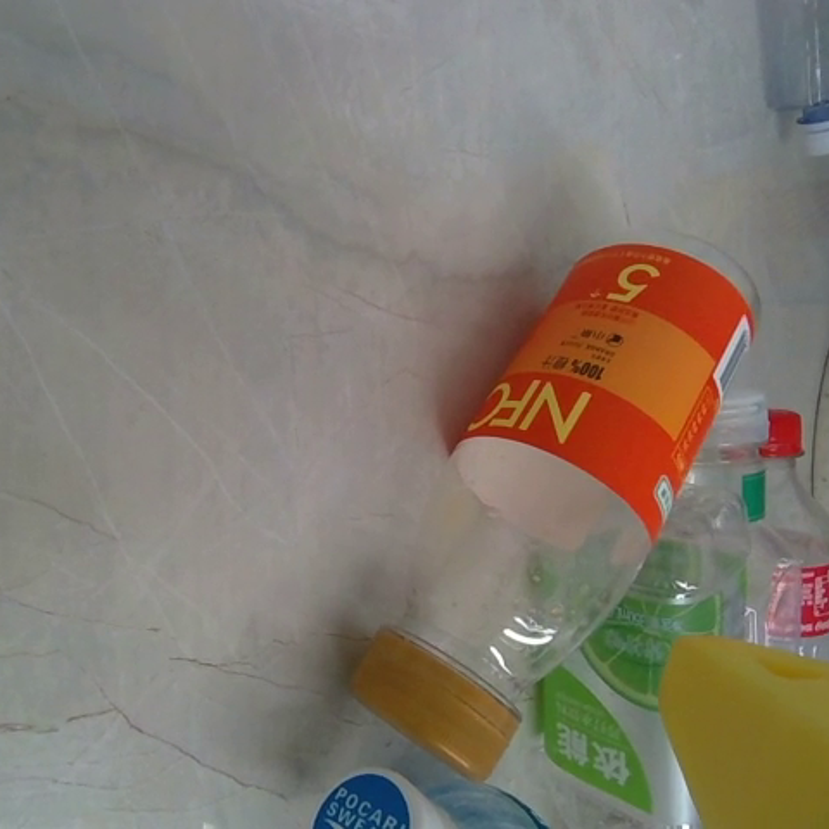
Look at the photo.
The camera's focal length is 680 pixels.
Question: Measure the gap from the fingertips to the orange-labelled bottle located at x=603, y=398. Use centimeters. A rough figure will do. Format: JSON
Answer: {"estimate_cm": 11}

